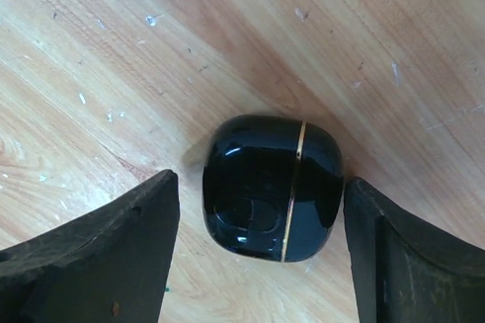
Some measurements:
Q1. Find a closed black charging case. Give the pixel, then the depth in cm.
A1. (273, 187), 12.9 cm

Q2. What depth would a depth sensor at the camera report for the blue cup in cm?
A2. I can't answer that: there isn't a blue cup in the photo.

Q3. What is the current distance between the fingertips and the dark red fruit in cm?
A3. This photo doesn't show any dark red fruit.

